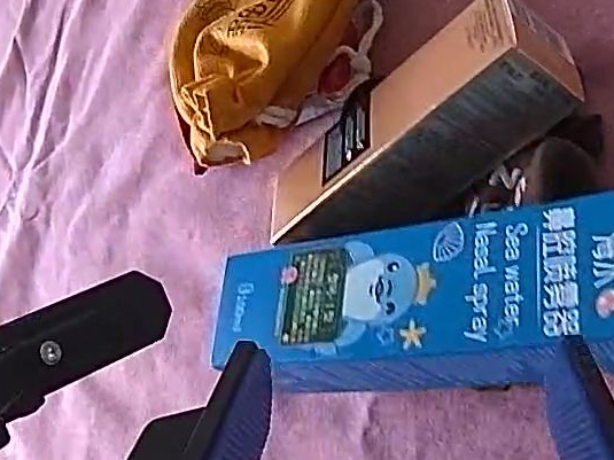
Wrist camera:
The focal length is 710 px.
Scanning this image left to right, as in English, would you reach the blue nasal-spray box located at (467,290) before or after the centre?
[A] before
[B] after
B
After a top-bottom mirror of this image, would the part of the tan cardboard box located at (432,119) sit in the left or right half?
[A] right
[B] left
A
